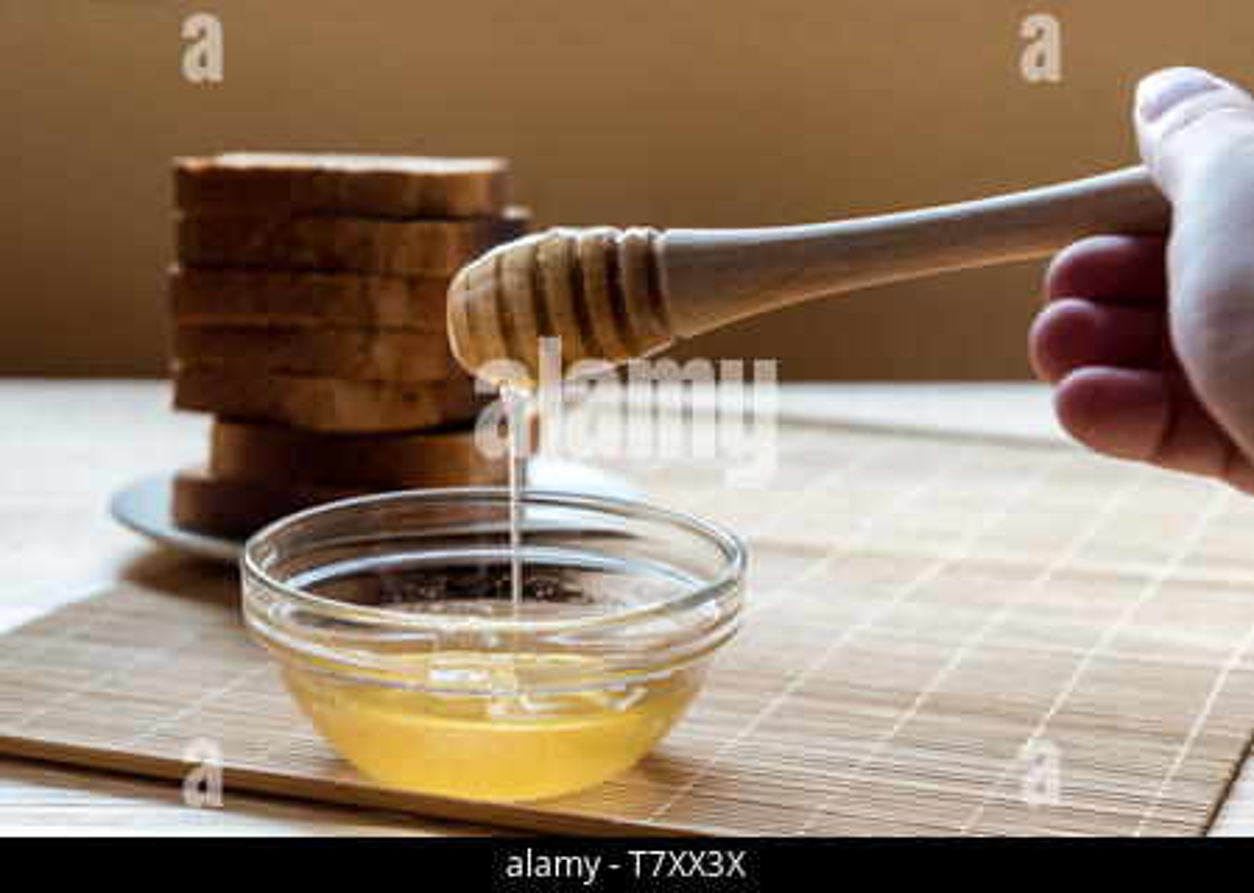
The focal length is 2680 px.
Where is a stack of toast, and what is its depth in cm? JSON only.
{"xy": [325, 327], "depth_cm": 72.3}
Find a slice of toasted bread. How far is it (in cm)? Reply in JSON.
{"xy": [342, 244], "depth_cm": 71.9}
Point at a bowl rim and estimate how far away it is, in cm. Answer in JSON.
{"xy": [504, 626], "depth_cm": 51.7}
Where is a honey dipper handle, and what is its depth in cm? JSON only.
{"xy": [889, 246], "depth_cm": 53.6}
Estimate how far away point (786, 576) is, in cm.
70.0
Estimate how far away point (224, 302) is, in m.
0.73
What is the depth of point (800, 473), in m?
0.83
